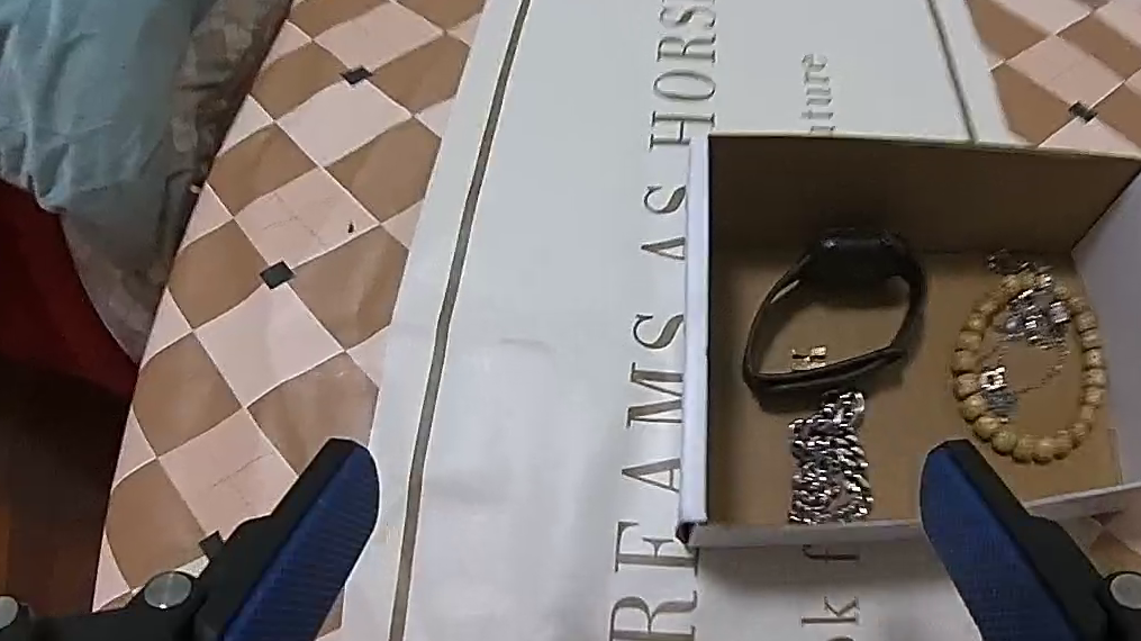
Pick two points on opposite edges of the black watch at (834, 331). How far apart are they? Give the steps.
Physical size ≈ 5.4 cm
Edge pixels: (825, 233), (839, 385)
Apparent size = √((839 − 825)² + (385 − 233)²) = 153 px
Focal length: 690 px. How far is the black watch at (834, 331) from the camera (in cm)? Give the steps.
Distance = focal length × physical size ÷ apparent size = 690 × 5.4 ÷ 153 = 24.4 cm
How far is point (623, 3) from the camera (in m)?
0.353
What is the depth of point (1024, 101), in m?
0.315
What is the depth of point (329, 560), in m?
0.086
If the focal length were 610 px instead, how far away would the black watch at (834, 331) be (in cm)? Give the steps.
Distance = focal length × physical size ÷ apparent size = 610 × 5.4 ÷ 153 = 21.5 cm
